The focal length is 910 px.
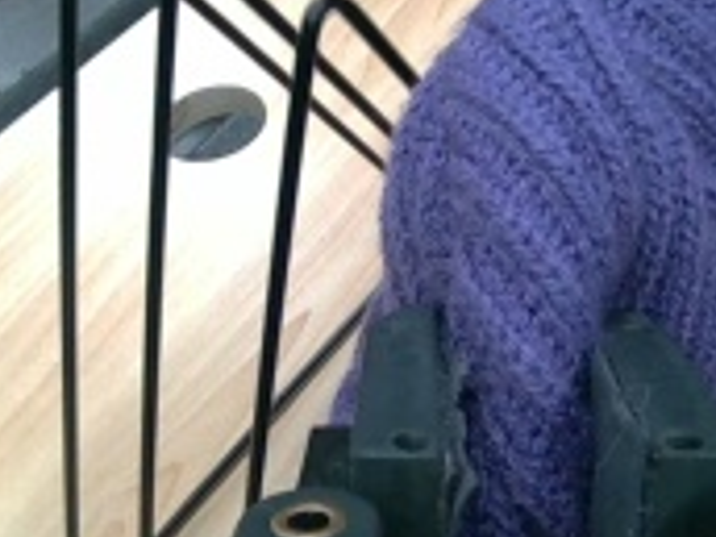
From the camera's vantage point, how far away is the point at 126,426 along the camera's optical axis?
31.2 centimetres

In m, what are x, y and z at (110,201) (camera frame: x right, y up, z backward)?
(-0.101, 0.027, -0.383)

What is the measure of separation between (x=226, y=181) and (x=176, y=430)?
0.382 ft

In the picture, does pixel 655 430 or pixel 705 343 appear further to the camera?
pixel 705 343

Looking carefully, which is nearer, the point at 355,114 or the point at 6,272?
the point at 6,272

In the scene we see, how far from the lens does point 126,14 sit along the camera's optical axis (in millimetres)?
1481

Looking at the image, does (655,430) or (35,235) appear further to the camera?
(35,235)

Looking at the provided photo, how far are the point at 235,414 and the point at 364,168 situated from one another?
0.119 m

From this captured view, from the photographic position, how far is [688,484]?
0.072 m

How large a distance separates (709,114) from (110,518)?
24.2 centimetres

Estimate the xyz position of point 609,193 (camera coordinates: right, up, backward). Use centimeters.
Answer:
(2.7, 0.8, -9.7)

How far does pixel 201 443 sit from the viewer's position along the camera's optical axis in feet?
0.995

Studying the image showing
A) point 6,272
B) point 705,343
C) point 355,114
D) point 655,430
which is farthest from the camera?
point 355,114

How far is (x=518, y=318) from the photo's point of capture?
9.3 centimetres

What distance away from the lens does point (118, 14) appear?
148.3 cm

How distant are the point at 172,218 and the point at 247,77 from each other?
86 mm

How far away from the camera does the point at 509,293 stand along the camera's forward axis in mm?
94

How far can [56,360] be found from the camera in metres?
0.335

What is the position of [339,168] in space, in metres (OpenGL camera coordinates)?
(-0.007, 0.040, -0.375)

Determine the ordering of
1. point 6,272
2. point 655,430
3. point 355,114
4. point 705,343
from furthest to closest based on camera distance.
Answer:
point 355,114, point 6,272, point 705,343, point 655,430

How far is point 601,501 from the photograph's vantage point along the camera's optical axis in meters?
0.084
